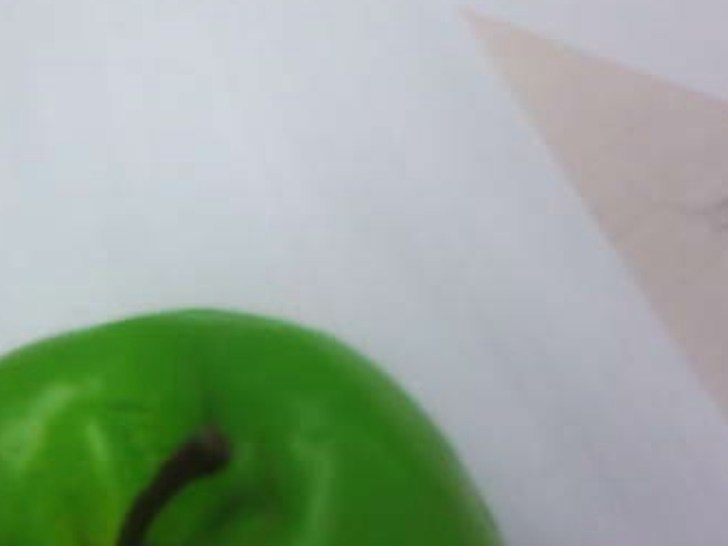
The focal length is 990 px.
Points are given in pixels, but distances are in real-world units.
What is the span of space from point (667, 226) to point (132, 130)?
0.382 feet

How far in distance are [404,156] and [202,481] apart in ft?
0.439

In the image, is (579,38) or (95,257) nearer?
(95,257)

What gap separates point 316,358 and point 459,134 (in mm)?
124

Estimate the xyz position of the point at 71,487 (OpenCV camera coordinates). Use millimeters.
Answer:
(-28, 21, 96)

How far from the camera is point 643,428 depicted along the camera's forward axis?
19.1 cm

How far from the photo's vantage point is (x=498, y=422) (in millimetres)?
187

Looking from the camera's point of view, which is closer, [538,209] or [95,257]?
[95,257]

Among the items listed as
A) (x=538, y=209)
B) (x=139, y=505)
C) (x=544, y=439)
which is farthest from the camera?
(x=538, y=209)

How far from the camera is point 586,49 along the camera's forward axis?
247 millimetres

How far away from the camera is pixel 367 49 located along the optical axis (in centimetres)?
23.8

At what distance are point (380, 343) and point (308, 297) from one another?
0.055ft

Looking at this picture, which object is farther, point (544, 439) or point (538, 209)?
point (538, 209)

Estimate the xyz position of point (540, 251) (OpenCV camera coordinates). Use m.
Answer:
(0.036, -0.005, 0.211)

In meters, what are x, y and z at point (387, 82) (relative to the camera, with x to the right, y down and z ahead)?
(0.006, -0.045, 0.233)

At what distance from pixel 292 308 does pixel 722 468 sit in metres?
0.081

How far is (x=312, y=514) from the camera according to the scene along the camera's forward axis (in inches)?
3.66

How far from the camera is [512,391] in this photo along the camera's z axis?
191mm

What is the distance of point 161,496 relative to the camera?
93mm

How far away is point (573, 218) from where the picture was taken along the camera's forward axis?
216mm

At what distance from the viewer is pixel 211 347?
0.109 m

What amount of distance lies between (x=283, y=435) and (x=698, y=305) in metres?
0.131

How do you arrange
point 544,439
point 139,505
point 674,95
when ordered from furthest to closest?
point 674,95 → point 544,439 → point 139,505
